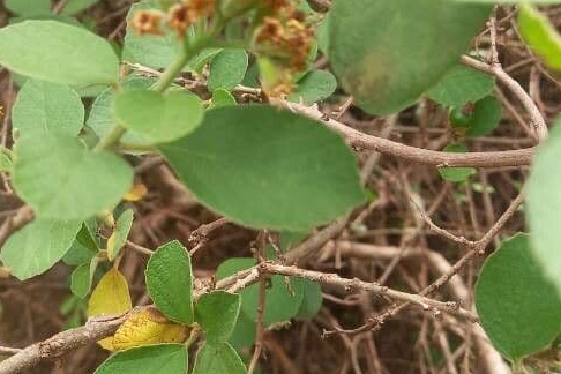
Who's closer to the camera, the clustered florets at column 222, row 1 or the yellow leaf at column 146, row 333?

the clustered florets

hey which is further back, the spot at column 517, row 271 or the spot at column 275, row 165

the spot at column 517, row 271

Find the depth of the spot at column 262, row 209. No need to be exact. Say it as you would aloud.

twenty-two centimetres

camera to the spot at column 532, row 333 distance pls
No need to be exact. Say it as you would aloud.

twenty-nine centimetres

